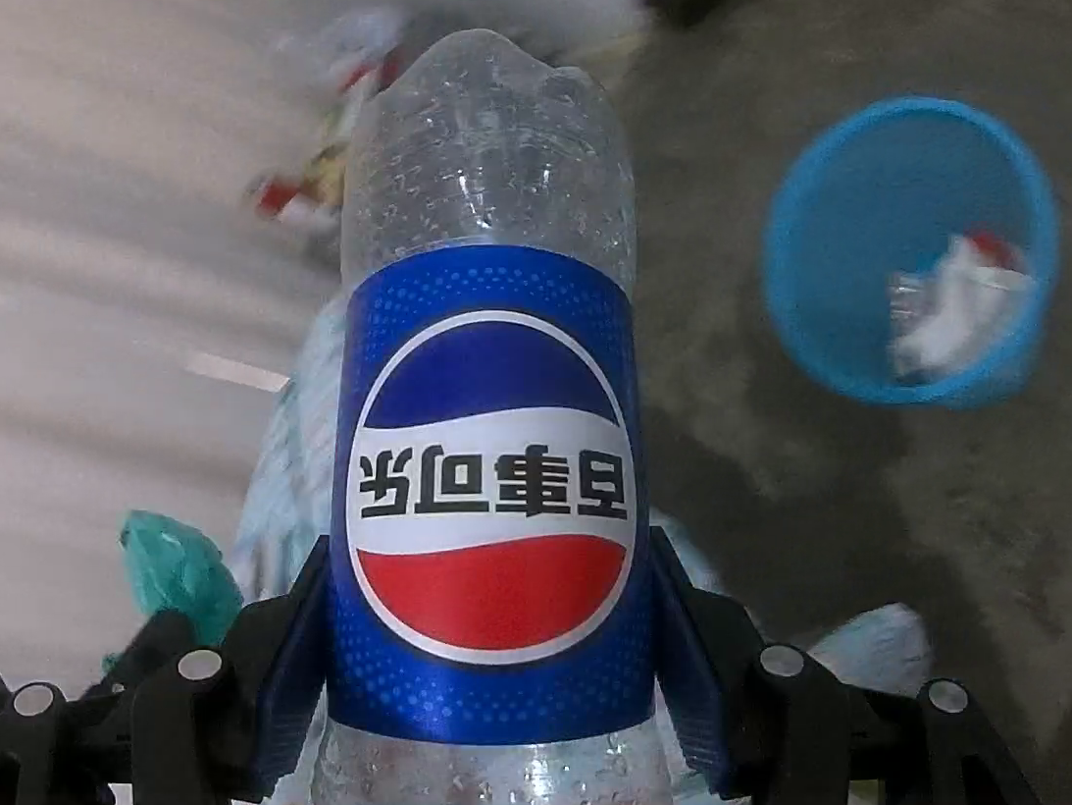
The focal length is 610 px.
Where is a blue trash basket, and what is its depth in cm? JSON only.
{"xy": [876, 199], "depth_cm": 46.2}
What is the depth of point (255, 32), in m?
1.144
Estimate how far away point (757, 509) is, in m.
0.655
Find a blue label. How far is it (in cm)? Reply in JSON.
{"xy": [489, 527], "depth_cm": 8.4}
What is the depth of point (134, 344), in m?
1.154
